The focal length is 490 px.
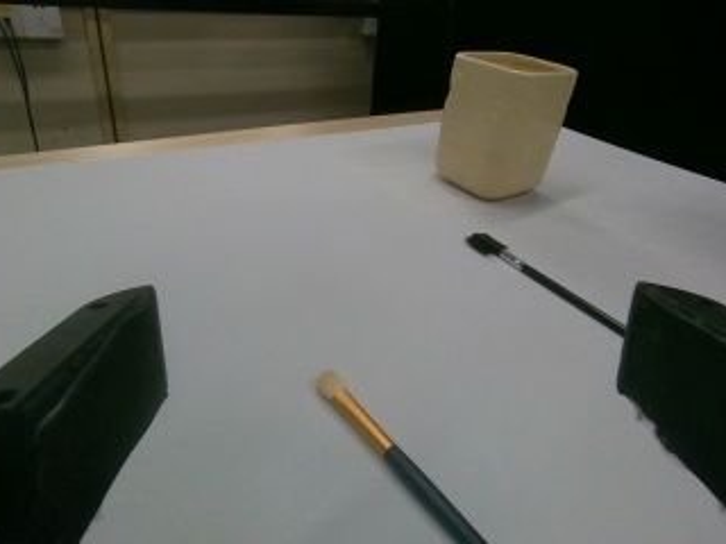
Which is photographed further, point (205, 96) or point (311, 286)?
point (205, 96)

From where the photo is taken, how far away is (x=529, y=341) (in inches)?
11.11

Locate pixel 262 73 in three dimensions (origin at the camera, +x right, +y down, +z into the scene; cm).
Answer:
(-33.8, -66.3, 163.1)

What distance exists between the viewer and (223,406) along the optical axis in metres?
0.215

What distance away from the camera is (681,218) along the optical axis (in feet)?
1.510

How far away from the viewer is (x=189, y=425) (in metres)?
0.205

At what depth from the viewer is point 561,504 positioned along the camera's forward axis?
197 mm

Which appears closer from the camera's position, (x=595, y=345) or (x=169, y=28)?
(x=595, y=345)

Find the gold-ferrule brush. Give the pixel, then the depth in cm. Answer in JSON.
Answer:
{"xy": [373, 431], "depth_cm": 20.9}

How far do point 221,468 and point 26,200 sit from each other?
0.277 m

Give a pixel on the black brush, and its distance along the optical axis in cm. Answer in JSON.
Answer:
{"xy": [543, 282], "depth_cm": 33.5}

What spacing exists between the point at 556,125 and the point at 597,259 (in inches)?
5.02

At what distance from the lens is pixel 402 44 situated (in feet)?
4.560

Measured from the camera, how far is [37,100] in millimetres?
1264

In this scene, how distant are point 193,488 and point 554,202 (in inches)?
15.45

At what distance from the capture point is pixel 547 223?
0.418 meters

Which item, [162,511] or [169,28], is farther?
[169,28]

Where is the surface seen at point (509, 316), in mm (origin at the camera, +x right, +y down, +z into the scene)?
(88, 27, 299)

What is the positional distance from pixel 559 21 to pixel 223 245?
1040 mm
